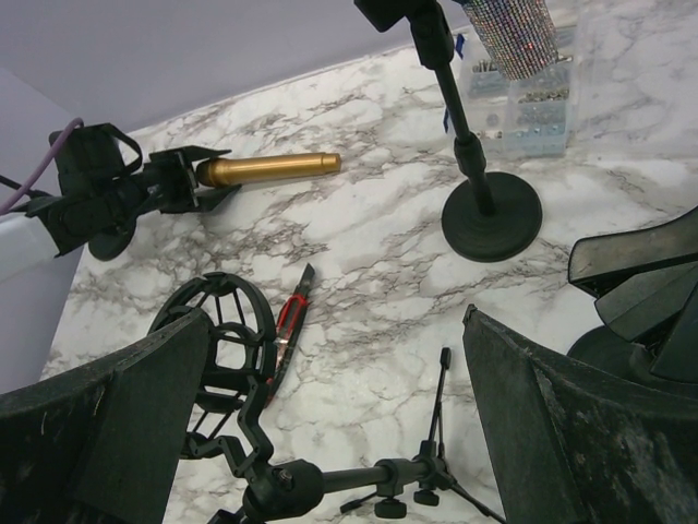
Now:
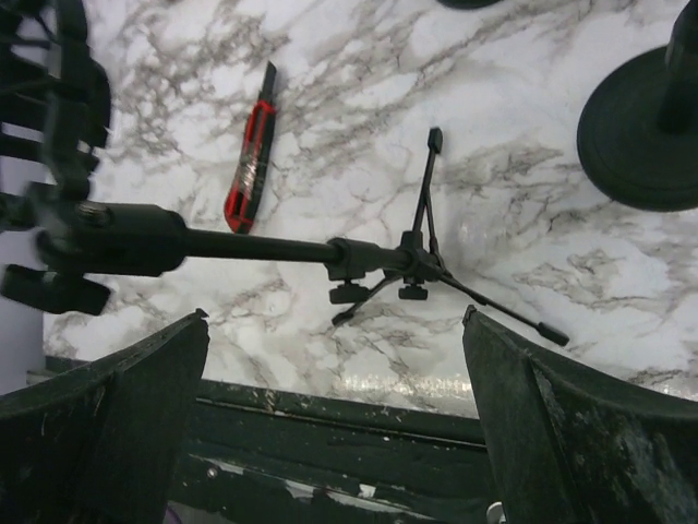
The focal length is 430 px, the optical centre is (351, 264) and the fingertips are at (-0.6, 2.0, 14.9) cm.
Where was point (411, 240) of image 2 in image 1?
[428, 450]
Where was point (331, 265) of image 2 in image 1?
[380, 485]
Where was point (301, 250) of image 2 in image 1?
[363, 478]
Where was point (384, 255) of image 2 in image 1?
[413, 469]
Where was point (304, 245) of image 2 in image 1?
[364, 472]
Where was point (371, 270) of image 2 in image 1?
[405, 484]
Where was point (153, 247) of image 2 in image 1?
[306, 498]
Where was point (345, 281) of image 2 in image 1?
[388, 497]
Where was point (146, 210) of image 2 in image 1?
[302, 466]
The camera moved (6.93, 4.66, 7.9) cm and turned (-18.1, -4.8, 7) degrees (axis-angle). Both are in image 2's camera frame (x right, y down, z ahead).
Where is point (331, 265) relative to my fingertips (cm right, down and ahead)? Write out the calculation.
Match in image 1: (380, 485)
Lens distortion: small
Corrected for the turn = (380, 485) rotated by (18.1, 4.8, -7) degrees = (429, 328)
Parallax in x = 429 − 331 = 98 px
Pixels from centre = 429 − 351 = 78 px
Depth = (focal length × move right − pixels from centre × move ahead) ÷ parallax = (430 × 6.93 − 78 × 7.9) ÷ 98 = (2979.9 − 616.2) ÷ 98 = 2363.7 ÷ 98 = 24.1 cm
Right of the camera = (x − centre x) × depth ÷ focal length = (331 − 351) × 24.1 ÷ 430 = -1.1 cm
Down from the camera = (y − centre y) × depth ÷ focal length = (265 − 264) × 24.1 ÷ 430 = 0.1 cm
From the fingertips = (right, down, depth) − fingertips = (-1.1, 0.1, 24.1) − (-0.6, 2.0, 14.9) = (-0.5, -1.9, 9.2) cm
Between the fingers? no
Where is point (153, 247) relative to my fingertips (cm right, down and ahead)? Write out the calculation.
Match in image 1: (306, 498)
Lens distortion: small
Corrected for the turn = (306, 498) rotated by (18.1, 4.8, -7) degrees = (363, 344)
Parallax in x = 363 − 153 = 210 px
Pixels from centre = 363 − 351 = 12 px
Depth = (focal length × move right − pixels from centre × move ahead) ÷ parallax = (430 × 6.93 − 12 × 7.9) ÷ 210 = (2979.9 − 94.8) ÷ 210 = 2885.1 ÷ 210 = 13.7 cm
Right of the camera = (x − centre x) × depth ÷ focal length = (153 − 351) × 13.7 ÷ 430 = -6.3 cm
Down from the camera = (y − centre y) × depth ÷ focal length = (247 − 264) × 13.7 ÷ 430 = -0.5 cm
From the fingertips = (right, down, depth) − fingertips = (-6.3, -0.5, 13.7) − (-0.6, 2.0, 14.9) = (-5.7, -2.5, -1.2) cm
Between the fingers? no
